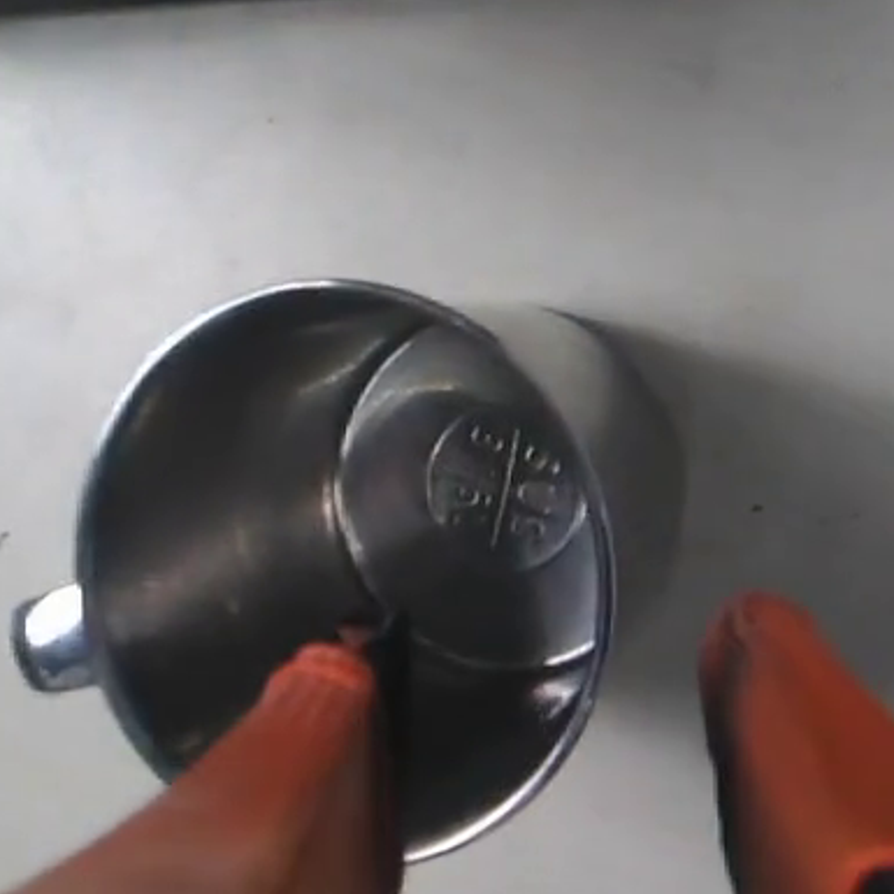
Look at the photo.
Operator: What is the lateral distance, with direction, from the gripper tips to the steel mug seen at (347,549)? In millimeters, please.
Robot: 44 millimeters to the left.
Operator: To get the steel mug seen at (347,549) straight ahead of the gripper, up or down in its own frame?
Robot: Down.
